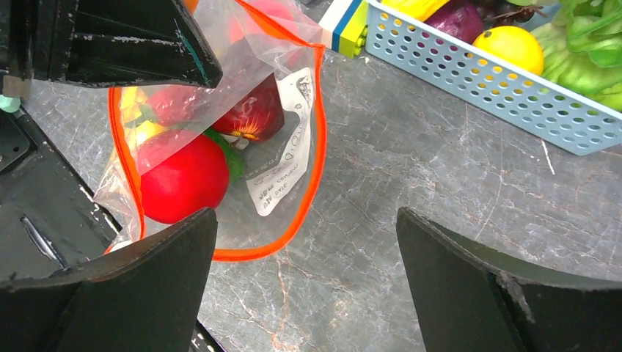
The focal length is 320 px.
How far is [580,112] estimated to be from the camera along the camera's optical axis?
28.2cm

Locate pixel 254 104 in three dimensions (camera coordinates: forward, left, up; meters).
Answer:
(0.245, 0.042, 0.056)

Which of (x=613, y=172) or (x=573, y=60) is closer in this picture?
(x=573, y=60)

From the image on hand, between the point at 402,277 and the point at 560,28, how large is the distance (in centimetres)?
31.9

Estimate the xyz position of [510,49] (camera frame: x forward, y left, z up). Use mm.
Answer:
(293, -188, 119)

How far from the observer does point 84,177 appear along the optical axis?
0.35 metres

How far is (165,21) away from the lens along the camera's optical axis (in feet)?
0.47

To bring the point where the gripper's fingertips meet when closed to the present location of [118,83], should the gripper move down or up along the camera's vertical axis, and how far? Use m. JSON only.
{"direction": "up", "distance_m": 0.060}

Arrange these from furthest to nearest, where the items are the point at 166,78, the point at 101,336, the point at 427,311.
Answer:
the point at 166,78 > the point at 427,311 > the point at 101,336

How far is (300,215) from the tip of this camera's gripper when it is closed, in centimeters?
7.5

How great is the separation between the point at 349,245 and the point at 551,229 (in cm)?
21.0

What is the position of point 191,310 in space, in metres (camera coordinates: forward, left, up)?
(0.116, 0.044, -0.049)

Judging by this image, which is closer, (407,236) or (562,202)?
(407,236)

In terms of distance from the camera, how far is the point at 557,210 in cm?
32.9

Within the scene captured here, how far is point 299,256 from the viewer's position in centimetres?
32.3

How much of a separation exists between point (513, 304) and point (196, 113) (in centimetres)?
20.8

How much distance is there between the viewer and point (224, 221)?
1.094 ft

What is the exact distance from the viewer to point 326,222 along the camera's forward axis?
0.33 meters

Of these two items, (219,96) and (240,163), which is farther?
(240,163)

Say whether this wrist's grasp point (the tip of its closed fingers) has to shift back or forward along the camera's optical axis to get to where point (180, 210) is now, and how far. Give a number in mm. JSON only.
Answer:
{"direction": "forward", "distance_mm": 88}

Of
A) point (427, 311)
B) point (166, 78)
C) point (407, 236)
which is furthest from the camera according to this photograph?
point (166, 78)

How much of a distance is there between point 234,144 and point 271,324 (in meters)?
0.18

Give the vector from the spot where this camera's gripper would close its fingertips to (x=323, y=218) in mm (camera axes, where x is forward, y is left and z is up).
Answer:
(182, -17, -26)

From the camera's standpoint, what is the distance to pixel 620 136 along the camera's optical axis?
28.5cm

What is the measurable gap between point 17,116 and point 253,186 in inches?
12.20

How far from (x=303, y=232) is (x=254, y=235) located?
0.05 m

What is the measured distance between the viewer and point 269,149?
1.157 ft
